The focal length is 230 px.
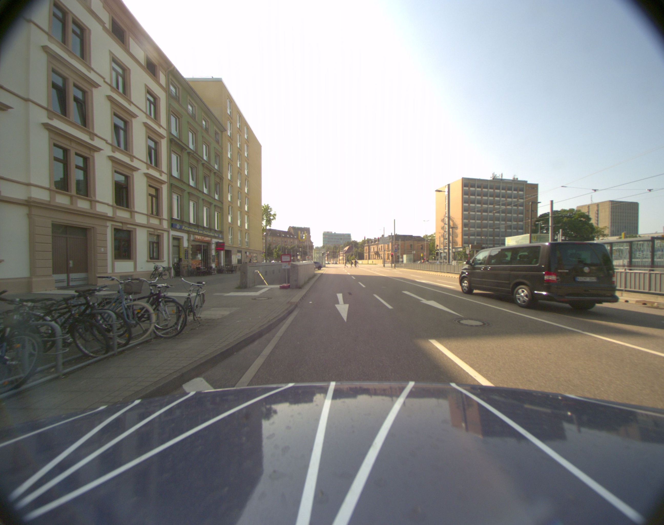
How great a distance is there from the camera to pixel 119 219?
557 inches

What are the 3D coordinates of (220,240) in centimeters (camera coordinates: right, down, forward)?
(-1309, -284, 2704)

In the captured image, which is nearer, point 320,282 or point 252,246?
point 320,282

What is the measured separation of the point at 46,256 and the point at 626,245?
35591 millimetres

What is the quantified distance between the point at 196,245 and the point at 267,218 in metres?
37.3

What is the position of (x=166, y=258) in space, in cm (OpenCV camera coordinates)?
(-1307, -50, 1828)

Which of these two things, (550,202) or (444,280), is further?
(550,202)

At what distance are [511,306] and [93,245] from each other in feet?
64.4

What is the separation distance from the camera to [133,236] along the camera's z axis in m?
15.2

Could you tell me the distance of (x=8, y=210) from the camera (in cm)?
937

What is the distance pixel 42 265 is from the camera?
10.3 metres

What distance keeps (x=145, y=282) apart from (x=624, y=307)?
22309mm

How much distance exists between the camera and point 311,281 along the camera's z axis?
17363 mm

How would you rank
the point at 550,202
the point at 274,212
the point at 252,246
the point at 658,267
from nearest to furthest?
the point at 658,267 < the point at 550,202 < the point at 252,246 < the point at 274,212

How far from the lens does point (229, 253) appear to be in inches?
1197

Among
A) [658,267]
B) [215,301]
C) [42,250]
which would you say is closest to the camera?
[215,301]

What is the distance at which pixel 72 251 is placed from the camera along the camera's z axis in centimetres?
1181

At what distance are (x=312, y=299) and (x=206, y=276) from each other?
52.2ft

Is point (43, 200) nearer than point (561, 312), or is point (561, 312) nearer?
point (561, 312)

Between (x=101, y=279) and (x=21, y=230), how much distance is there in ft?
12.5

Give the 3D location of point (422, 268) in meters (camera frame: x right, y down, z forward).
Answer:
(11.44, 0.45, 29.86)

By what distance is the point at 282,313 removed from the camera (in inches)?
283

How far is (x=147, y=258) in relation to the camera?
1632 cm
